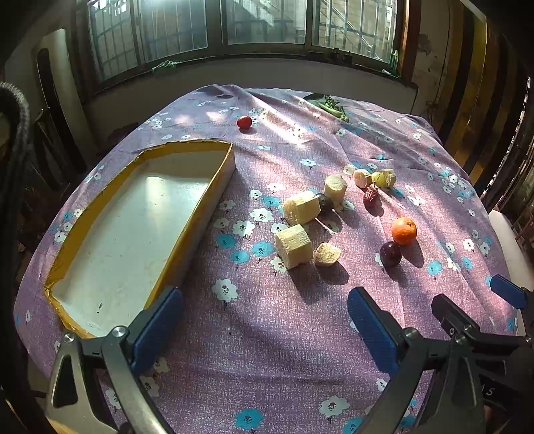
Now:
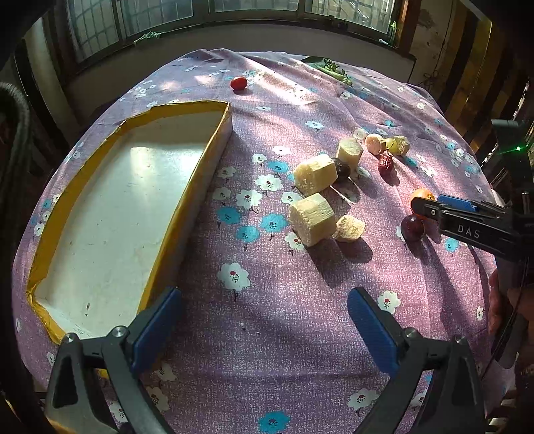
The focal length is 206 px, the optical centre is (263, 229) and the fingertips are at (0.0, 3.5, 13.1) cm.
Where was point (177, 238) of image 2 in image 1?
[181, 256]
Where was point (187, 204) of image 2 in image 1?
[191, 228]
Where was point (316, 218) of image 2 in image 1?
[294, 245]
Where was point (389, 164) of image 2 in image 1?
[373, 196]
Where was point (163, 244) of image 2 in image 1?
[169, 259]
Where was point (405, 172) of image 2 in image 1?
[389, 203]
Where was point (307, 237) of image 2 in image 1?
[287, 261]
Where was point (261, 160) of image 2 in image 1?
[257, 195]
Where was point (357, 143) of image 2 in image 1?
[342, 178]
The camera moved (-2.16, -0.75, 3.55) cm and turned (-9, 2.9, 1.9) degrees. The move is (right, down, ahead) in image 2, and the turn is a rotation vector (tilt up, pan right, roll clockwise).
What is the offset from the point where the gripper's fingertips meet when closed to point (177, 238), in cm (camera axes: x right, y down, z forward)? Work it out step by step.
In image 1: (181, 256)
Lens distortion: too large to triangulate
Depth by eye ≈ 13.6 cm
Right of the camera ≈ -6.1 cm
Down from the camera ≈ 0.6 cm
From the fingertips = (right, down, depth) − fingertips = (-6.1, 0.6, 13.6) − (0.0, 3.5, 13.1) = (-6.1, -2.9, 0.5) cm
Between the fingers? no
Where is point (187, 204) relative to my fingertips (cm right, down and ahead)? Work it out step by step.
In image 1: (191, 228)
Lens distortion: small
Without the rotation = (191, 228) rotated by (9, -2.9, -1.9) degrees = (178, 198)
Parallax in x = 178 − 187 = -9 px, too small to triangulate
Depth by eye ≈ 14.2 cm
Right of the camera ≈ -5.6 cm
Down from the camera ≈ -1.9 cm
From the fingertips = (right, down, depth) − fingertips = (-5.6, -1.9, 14.2) − (0.0, 3.5, 13.1) = (-5.6, -5.4, 1.1) cm
Between the fingers? no
